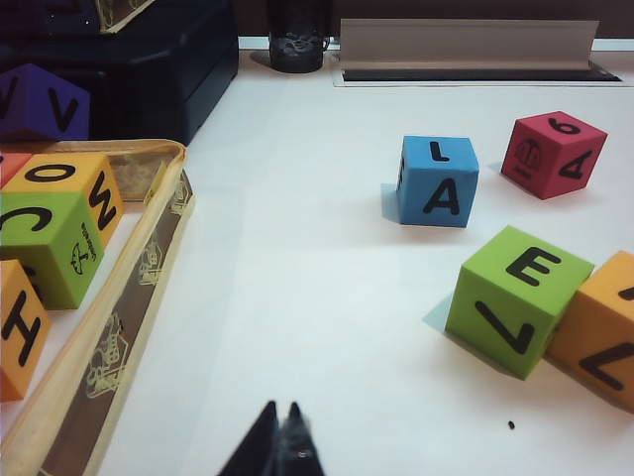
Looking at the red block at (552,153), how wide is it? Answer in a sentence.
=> The estimated width of the red block at (552,153) is 0.072 m.
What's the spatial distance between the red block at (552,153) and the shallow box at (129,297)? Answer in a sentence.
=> The 3D distance between the red block at (552,153) and the shallow box at (129,297) comes to 0.320 m.
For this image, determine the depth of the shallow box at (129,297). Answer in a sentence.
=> The shallow box at (129,297) sits 0.243 m from the camera.
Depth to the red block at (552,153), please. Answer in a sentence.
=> Measured from the camera, the red block at (552,153) is 0.354 m away.
